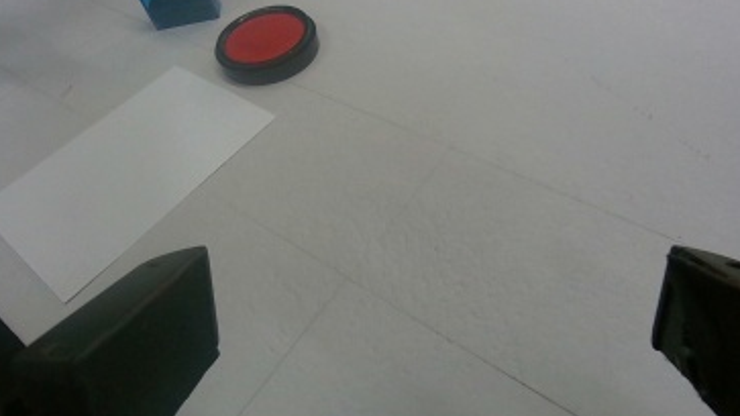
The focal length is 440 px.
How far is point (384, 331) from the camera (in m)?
0.189
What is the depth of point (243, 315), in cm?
20.1
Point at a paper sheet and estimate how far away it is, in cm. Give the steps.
Pixel: (74, 213)
Opposite edges: (22, 255), (214, 86)
Size in the image = √((214 - 22)² + (255 - 86)²) = 256 px
True size ≈ 14.7 cm
Depth = focal length · true size / size in the image = 440 · 14.7 / 256 = 25.3 cm
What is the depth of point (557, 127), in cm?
23.9
